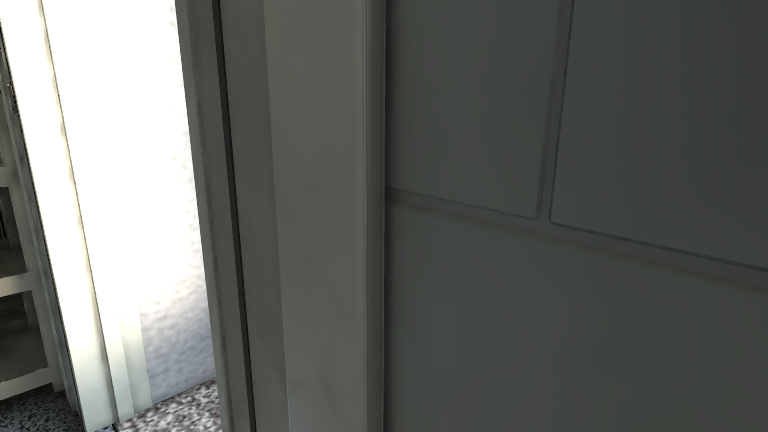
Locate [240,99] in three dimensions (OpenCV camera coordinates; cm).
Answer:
(-8.8, -7.2, 27.8)

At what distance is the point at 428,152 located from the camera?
0.190m

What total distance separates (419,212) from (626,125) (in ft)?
0.296

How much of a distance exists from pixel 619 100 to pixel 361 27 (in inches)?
4.00

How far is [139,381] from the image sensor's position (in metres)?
1.227

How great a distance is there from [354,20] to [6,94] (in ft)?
3.914

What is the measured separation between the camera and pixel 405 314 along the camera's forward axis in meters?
0.219

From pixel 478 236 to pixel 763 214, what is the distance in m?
0.088

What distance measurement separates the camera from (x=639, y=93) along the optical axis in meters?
0.130

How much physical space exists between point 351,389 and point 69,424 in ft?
4.410

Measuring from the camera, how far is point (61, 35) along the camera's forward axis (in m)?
0.954

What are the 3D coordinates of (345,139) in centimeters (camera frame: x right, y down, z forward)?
(-1.7, -3.4, 20.0)

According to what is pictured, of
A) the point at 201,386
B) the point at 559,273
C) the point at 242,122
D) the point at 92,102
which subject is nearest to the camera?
the point at 559,273

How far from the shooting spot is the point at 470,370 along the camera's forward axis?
0.196 metres

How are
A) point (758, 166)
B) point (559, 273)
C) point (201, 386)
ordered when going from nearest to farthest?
point (758, 166), point (559, 273), point (201, 386)

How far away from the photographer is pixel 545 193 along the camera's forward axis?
0.518 feet

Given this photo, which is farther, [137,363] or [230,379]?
[137,363]

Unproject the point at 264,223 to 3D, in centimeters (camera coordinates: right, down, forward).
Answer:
(-7.5, 0.5, 28.6)

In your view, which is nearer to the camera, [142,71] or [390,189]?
[390,189]

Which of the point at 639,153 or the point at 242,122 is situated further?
the point at 242,122

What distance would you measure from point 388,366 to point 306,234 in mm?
81

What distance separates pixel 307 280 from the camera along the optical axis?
0.245 m

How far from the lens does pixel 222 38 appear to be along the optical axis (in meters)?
0.279
